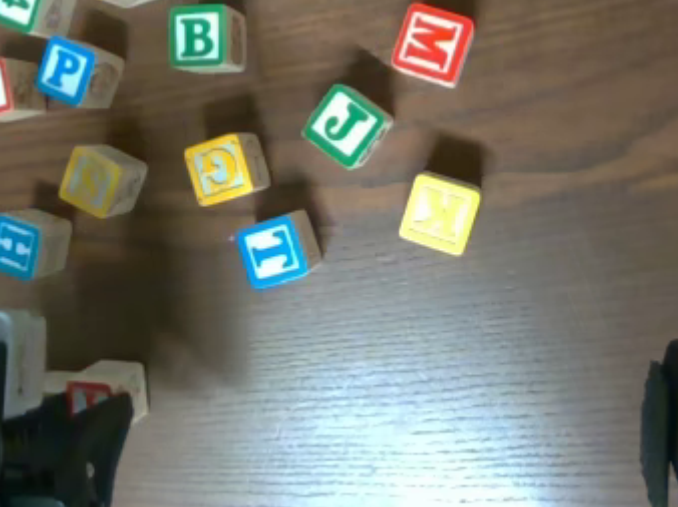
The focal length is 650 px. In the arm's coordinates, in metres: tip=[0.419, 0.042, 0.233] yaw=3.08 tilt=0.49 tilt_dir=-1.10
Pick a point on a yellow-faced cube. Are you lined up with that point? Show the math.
Yellow-faced cube: at (223, 161)
Spot straight below the gripper: (428, 250)
Offset right in the image ≈ -0.100 m
Offset up in the image ≈ 0.041 m
Image right, in the arm's axes = (cos(yaw), sin(yaw)) = (cos(3.08), sin(3.08)) = (-0.998, 0.062)
Image up, in the arm's axes = (-sin(yaw), cos(yaw)) = (-0.062, -0.998)
Move = offset right × image right + offset up × image up = -0.100 × (-0.998, 0.062) + 0.041 × (-0.062, -0.998) = (0.097, -0.047) m
New position = tip + move = (0.419, 0.042) + (0.097, -0.047) = (0.516, -0.005) m
Distance to move = √(0.097² + (-0.047)²) = 0.108 m
Lined up (within 0.02 m)? 0.108 ≥ 0.02, so no
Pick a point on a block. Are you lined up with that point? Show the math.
Block: at (442, 207)
Spot straight below the gripper: (428, 250)
Offset right in the image ≈ 0.006 m
Offset up in the image ≈ 0.020 m
Image right, in the arm's axes = (cos(yaw), sin(yaw)) = (cos(3.08), sin(3.08)) = (-0.998, 0.062)
Image up, in the arm's axes = (-sin(yaw), cos(yaw)) = (-0.062, -0.998)
Move = offset right × image right + offset up × image up = 0.006 × (-0.998, 0.062) + 0.020 × (-0.062, -0.998) = (-0.007, -0.020) m
New position = tip + move = (0.419, 0.042) + (-0.007, -0.020) = (0.412, 0.022) m
Distance to move = √((-0.007)² + (-0.020)²) = 0.021 m
Lined up (within 0.02 m)? 0.021 ≥ 0.02, so no
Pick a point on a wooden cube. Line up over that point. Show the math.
Wooden cube: at (103, 179)
Spot straight below the gripper: (428, 250)
Offset right in the image ≈ -0.168 m
Offset up in the image ≈ 0.031 m
Image right, in the arm's axes = (cos(yaw), sin(yaw)) = (cos(3.08), sin(3.08)) = (-0.998, 0.062)
Image up, in the arm's axes = (-sin(yaw), cos(yaw)) = (-0.062, -0.998)
Move = offset right × image right + offset up × image up = -0.168 × (-0.998, 0.062) + 0.031 × (-0.062, -0.998) = (0.166, -0.041) m
New position = tip + move = (0.419, 0.042) + (0.166, -0.041) = (0.585, 0.001) m
Distance to move = √(0.166² + (-0.041)²) = 0.171 m
Lined up to begin with (within 0.02 m)? 0.171 ≥ 0.02, so no
